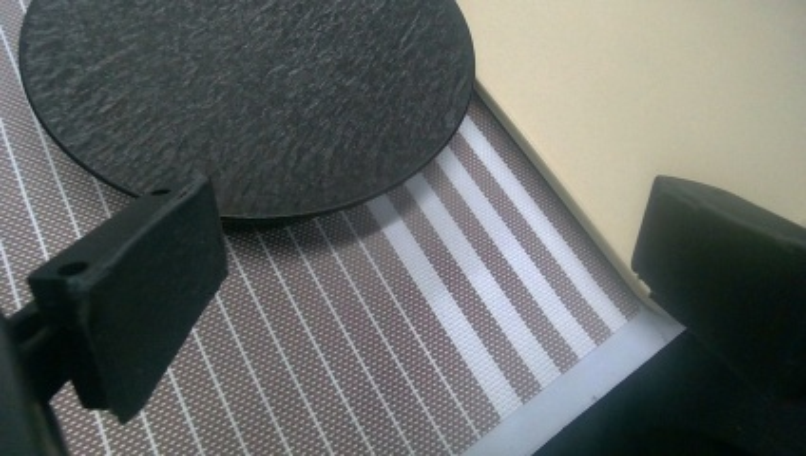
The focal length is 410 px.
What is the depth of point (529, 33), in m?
0.265
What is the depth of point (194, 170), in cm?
17.2
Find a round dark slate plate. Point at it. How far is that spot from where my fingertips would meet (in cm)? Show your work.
Where the fingertips would meet: at (421, 210), depth ≈ 10.8 cm
Round dark slate plate: at (251, 101), depth ≈ 19.6 cm
Ahead = object depth - fingertip depth = 19.6 - 10.8 = 8.8 cm
Right of the fingertips ≈ -7.7 cm
Down from the fingertips ≈ -5.6 cm
Distance = √(ahead² + right² + down²) = √(8.8² + (-7.7)² + (-5.6)²) = 13.0 cm
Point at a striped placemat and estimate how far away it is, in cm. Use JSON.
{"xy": [381, 350], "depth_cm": 16.9}
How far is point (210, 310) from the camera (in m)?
0.164
